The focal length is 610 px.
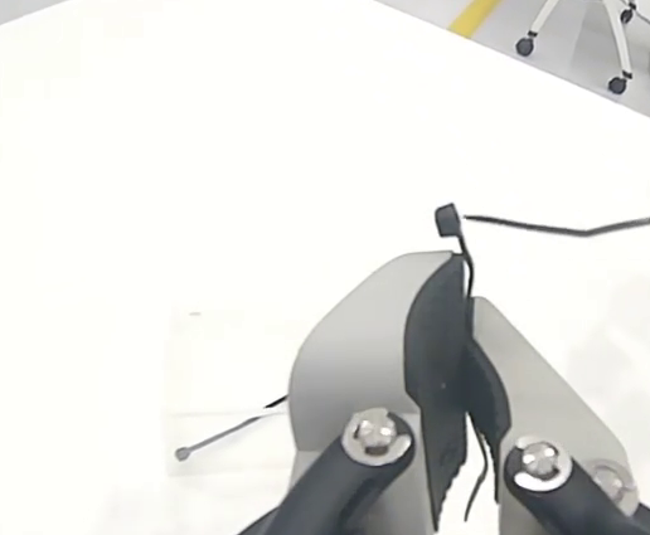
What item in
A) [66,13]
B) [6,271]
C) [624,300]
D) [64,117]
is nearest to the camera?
[6,271]

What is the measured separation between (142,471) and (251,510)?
1.86 inches

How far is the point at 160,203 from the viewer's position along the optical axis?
0.386 meters

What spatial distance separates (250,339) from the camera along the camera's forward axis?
320 millimetres

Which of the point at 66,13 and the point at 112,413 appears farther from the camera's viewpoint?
the point at 66,13

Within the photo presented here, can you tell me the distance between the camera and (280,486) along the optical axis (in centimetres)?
26.3

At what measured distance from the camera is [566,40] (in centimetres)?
239.0

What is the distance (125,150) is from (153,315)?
0.142 metres

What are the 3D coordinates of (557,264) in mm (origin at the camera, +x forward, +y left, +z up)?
(401, -161, 3)

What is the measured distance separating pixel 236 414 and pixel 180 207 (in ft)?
0.492

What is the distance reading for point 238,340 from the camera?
319 millimetres

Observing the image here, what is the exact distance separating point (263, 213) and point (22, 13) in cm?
181.7

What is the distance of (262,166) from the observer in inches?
16.90

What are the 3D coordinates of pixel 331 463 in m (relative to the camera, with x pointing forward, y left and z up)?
(0.083, -0.001, -0.027)

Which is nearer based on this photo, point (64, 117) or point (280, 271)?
point (280, 271)

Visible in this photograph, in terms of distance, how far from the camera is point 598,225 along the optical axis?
44.3 cm

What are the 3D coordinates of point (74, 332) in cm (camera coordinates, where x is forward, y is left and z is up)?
(30.9, 11.6, -3.1)

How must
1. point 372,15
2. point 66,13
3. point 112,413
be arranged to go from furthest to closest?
point 372,15 > point 66,13 > point 112,413

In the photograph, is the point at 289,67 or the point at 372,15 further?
the point at 372,15

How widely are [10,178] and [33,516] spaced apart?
0.210 metres

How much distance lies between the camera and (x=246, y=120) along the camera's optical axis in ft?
1.530

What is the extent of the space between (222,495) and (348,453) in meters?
0.193

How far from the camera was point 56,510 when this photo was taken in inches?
9.74
